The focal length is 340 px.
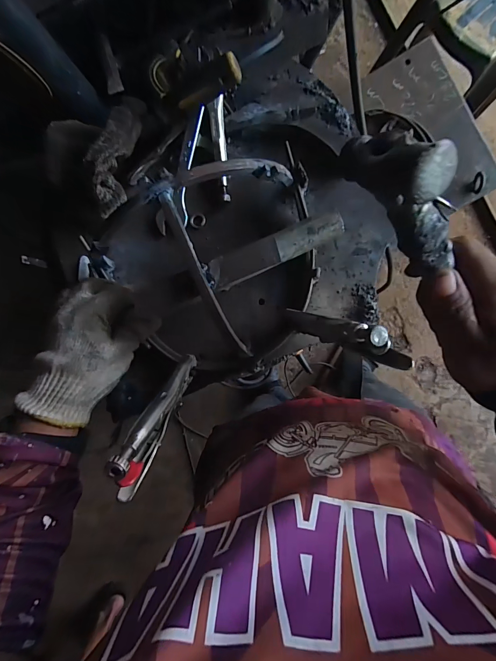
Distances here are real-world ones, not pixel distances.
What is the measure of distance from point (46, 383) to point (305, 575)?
26.0 cm

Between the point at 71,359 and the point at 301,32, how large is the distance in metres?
0.502

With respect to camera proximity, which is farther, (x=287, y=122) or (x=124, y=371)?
(x=287, y=122)

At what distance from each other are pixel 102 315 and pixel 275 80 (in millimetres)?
364

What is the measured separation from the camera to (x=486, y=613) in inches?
6.47

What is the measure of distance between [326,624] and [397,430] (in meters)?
0.171

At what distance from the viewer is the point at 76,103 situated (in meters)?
0.399

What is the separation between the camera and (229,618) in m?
0.173

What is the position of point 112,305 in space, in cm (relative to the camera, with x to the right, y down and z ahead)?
(-13.6, -2.5, 34.1)

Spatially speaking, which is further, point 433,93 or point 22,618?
point 433,93

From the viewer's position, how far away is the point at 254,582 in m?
0.186

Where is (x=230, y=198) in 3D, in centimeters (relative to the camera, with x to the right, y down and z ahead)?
(-2.1, -15.9, 40.9)

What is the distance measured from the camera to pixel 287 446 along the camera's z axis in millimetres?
273

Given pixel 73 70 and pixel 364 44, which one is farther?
pixel 364 44

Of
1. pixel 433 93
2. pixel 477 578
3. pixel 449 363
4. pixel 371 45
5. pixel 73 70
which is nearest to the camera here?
pixel 477 578

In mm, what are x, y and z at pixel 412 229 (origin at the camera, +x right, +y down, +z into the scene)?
(92, -56, 189)

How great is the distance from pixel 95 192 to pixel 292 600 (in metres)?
0.391

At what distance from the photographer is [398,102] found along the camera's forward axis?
688mm

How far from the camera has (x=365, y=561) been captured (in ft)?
0.656

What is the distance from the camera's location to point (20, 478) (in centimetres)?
27.8

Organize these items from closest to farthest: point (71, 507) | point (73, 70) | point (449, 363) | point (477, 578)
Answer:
point (477, 578) → point (449, 363) → point (71, 507) → point (73, 70)

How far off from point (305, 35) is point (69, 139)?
0.338 metres

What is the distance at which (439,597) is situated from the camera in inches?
7.10
